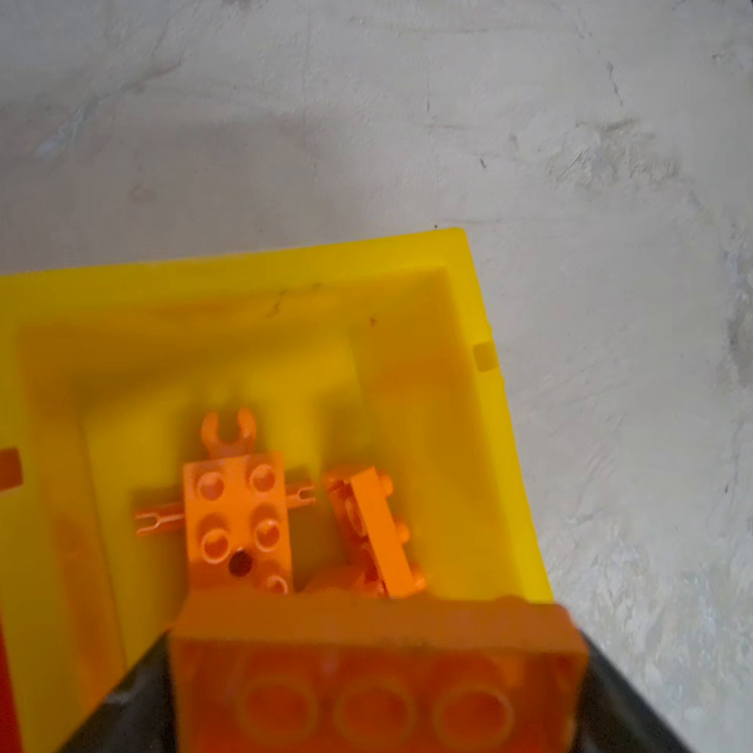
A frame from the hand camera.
Which lateral side of the yellow bin at x=211, y=281, as seen in the photo, are the fingertips on?
Answer:
Right
Which way does the orange brick at x=370, y=716 need to move relative to the camera to reach the yellow bin at x=211, y=281, farther or closer?
Answer:
Farther
In the camera view, which way is the yellow bin at x=211, y=281 from the orange brick at x=370, y=716: left or right?
Answer:
Left
